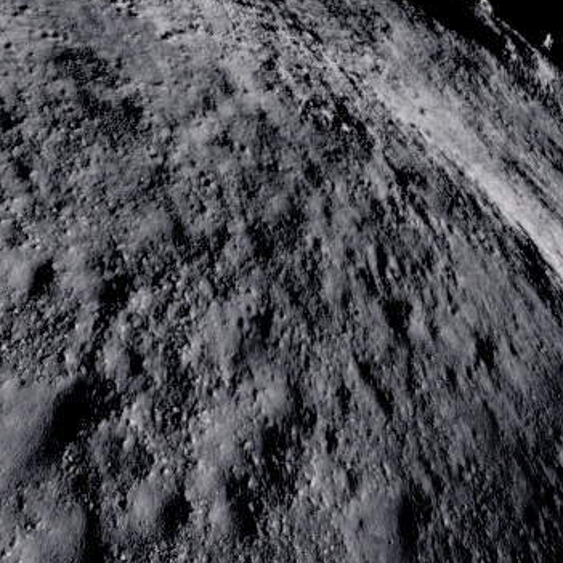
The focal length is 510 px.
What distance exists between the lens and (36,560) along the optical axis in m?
5.64

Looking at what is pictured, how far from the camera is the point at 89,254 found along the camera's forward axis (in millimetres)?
8631

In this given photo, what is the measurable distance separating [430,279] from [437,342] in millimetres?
2583

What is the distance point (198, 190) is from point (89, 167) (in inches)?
99.6

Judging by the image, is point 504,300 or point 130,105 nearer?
point 130,105

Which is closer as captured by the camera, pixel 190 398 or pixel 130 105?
pixel 190 398

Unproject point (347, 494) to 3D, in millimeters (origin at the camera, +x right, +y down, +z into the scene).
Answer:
(1044, 3479, 8548)

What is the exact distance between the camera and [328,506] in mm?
8209

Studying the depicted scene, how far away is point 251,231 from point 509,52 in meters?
78.1

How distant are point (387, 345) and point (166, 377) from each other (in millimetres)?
5598

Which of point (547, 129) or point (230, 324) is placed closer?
point (230, 324)

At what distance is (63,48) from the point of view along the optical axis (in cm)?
1200

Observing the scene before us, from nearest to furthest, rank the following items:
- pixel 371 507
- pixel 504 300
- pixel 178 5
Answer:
pixel 371 507 < pixel 504 300 < pixel 178 5

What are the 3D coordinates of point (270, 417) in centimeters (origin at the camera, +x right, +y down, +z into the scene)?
(-22, 229, 868)

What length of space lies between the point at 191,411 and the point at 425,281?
893cm

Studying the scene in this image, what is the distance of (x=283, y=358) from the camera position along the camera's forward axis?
9715mm

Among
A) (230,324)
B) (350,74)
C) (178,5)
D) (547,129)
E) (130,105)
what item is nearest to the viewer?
(230,324)

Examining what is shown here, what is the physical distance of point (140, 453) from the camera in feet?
23.2

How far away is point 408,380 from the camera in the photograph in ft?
37.2

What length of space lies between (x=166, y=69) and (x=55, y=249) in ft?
27.0

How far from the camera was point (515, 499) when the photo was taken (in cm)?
1066

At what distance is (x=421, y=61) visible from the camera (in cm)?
5238

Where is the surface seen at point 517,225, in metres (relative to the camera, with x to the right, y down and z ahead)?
(11.15, -2.71, 25.40)
